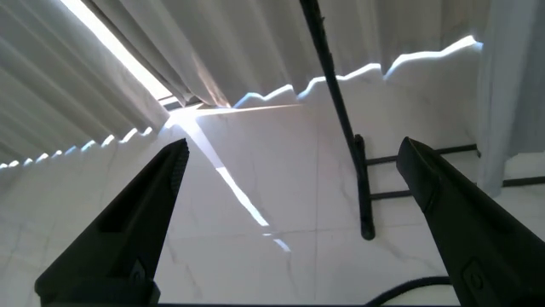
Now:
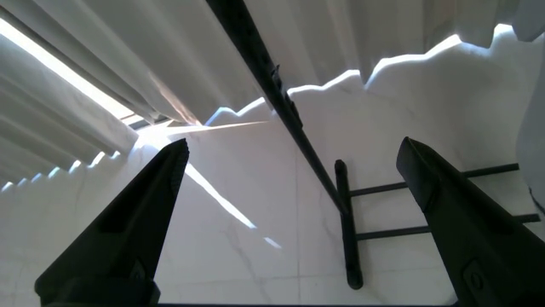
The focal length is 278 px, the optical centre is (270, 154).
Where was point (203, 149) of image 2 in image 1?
[230, 128]
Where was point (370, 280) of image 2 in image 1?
[382, 233]
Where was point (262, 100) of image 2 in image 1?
[289, 86]
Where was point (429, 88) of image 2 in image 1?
[443, 79]
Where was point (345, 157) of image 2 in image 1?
[363, 133]
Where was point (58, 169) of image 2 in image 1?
[93, 142]
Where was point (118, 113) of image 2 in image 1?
[156, 94]
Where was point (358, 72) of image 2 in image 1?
[378, 65]
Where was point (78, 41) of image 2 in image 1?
[135, 20]
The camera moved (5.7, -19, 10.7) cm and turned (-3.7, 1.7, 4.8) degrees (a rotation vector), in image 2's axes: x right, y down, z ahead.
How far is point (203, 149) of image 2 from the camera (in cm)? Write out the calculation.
In image 1: (230, 128)
Lens distortion: small
With the camera's turn undone = (230, 128) rotated by (3.7, -1.7, -4.8) degrees = (218, 113)
Shift in y = 113 - 149 = -36 px
Pixels from centre = 113 - 154 = -41 px
Depth = (focal length * move down - pixels from centre * move ahead) / shift = (278 * (-19) - (-41) * 10.7) / (-36) = (-5282 - (-438.7)) / (-36) = -4843.3 / (-36) = 134.5 cm
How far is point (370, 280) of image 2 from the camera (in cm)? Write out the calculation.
In image 1: (382, 233)
Lens distortion: small
With the camera's turn undone = (382, 233) rotated by (3.7, -1.7, -4.8) degrees = (376, 204)
Shift in y = 204 - 280 = -76 px
Pixels from centre = 204 - 154 = 50 px
Depth = (focal length * move down - pixels from centre * move ahead) / shift = (278 * (-19) - 50 * 10.7) / (-76) = (-5282 - 535) / (-76) = -5817 / (-76) = 76.5 cm
